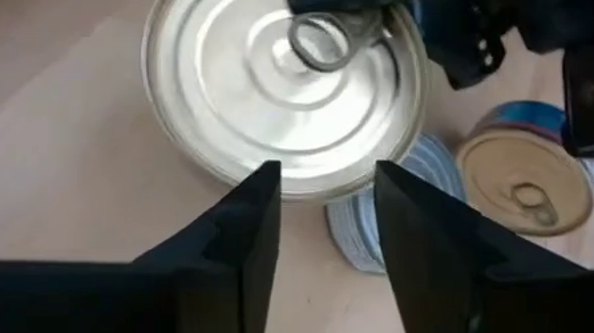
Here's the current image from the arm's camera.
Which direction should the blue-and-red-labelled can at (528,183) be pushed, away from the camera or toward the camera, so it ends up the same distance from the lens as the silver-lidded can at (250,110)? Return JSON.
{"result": "toward the camera"}
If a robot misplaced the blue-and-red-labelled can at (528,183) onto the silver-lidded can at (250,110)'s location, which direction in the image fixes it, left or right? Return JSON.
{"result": "right"}
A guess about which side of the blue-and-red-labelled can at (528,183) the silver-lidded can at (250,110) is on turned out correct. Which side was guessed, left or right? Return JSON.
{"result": "left"}
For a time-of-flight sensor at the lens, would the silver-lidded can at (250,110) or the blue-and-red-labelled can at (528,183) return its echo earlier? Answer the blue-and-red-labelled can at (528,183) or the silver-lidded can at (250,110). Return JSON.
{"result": "the silver-lidded can"}
